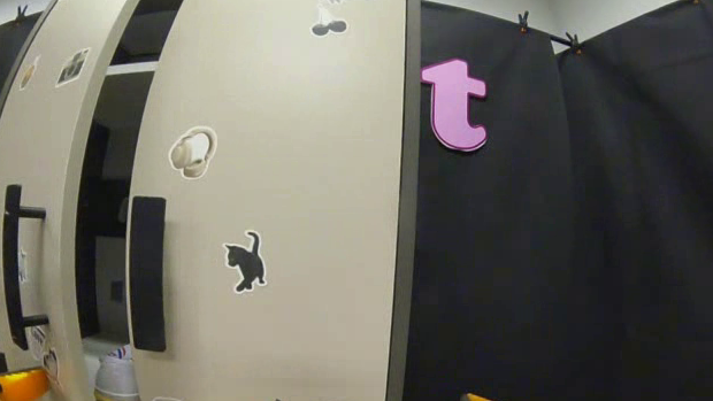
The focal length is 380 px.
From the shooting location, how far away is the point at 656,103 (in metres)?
0.600

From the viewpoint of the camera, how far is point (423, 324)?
0.688m

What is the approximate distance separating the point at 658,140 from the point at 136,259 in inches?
36.50

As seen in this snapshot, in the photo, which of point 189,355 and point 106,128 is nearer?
point 189,355

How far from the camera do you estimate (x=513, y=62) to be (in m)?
0.835

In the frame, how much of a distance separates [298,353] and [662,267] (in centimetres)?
73.2

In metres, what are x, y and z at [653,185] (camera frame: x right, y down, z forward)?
(0.640, -0.055, 0.601)

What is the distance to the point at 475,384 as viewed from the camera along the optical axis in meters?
0.672

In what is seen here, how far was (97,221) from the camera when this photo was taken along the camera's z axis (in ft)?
1.739

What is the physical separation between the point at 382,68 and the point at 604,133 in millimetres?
713

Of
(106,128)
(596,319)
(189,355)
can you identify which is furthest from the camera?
(596,319)

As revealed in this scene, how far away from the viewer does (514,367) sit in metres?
0.685

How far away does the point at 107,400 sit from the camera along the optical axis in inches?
10.58

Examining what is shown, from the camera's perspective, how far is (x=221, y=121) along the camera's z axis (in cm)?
29.4

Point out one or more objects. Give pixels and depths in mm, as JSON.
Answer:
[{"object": "white shoe", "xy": [117, 378], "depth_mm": 278}, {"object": "black vertical handle", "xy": [147, 272], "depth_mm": 239}]

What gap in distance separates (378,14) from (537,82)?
26.35 inches

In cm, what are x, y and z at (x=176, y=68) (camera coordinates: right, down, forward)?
(-16.7, -14.4, 29.4)

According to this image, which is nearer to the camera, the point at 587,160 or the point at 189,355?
the point at 189,355
